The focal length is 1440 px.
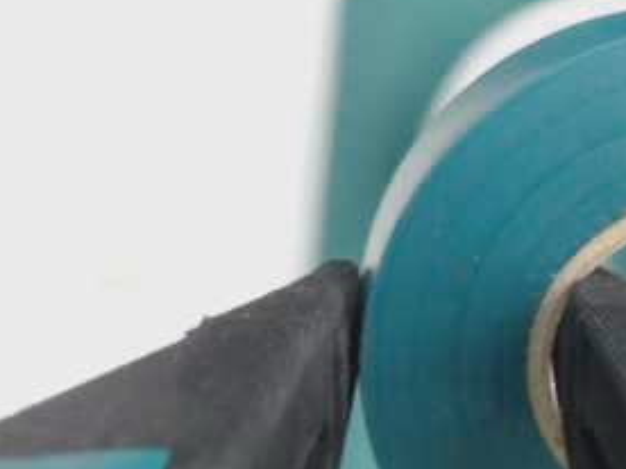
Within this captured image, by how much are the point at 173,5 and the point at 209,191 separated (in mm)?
34

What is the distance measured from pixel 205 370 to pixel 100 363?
0.495ft

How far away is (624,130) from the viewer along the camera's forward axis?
126 millimetres

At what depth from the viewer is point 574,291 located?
0.129 m

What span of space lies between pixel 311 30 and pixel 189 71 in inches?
0.90

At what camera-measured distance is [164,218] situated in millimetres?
258

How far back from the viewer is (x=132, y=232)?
0.258 m

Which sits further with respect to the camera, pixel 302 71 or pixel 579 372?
pixel 302 71

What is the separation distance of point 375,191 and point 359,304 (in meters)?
0.120

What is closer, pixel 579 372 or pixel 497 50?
pixel 579 372

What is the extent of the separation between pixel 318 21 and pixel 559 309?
0.451 ft

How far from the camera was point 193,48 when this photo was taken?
259mm

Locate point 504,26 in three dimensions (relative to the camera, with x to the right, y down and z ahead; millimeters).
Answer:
(34, -38, 259)

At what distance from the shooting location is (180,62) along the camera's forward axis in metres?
0.259

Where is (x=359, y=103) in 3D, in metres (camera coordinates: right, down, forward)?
(0.008, -0.024, 0.259)

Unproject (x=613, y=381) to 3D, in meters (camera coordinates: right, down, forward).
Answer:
(0.022, 0.011, 0.103)

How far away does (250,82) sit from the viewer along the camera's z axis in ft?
0.849

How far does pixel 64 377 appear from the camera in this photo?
0.257m

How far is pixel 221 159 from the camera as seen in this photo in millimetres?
258

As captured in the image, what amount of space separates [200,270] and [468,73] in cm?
5.9
